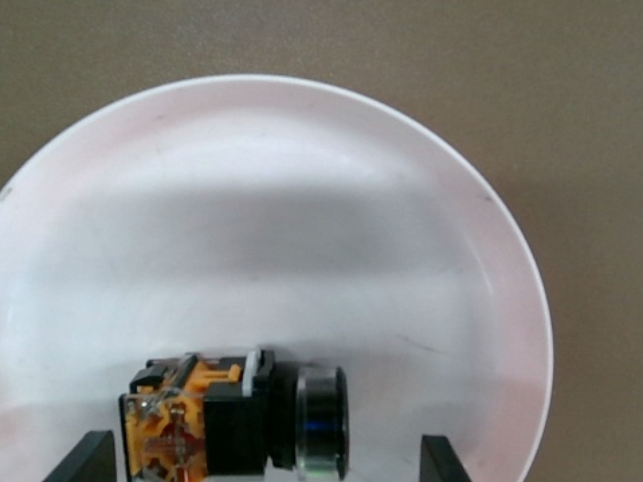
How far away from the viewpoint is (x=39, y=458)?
16.6 centimetres

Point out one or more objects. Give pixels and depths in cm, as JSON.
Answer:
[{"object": "orange switch", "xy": [228, 426], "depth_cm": 14.6}, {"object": "white plate", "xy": [249, 203], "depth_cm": 16.4}]

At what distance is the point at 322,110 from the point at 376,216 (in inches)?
1.50

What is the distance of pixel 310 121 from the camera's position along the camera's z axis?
153mm

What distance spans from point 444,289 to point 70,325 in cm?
12.3

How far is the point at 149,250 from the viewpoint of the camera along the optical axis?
0.539ft

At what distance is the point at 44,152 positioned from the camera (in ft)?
0.450

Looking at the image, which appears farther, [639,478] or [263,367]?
[639,478]

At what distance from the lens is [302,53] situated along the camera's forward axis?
15.9cm

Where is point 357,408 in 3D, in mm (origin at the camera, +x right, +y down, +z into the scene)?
(13, 59, 180)

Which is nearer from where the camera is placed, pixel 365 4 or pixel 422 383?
pixel 365 4

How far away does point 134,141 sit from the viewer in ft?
0.498

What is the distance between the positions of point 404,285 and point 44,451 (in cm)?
13.2

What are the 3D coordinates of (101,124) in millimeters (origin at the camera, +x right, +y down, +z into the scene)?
(-60, -32, 140)

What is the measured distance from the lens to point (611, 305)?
18.0 centimetres

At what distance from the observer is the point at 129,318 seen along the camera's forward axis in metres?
0.168

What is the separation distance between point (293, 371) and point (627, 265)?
119 mm

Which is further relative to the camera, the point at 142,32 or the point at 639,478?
the point at 639,478
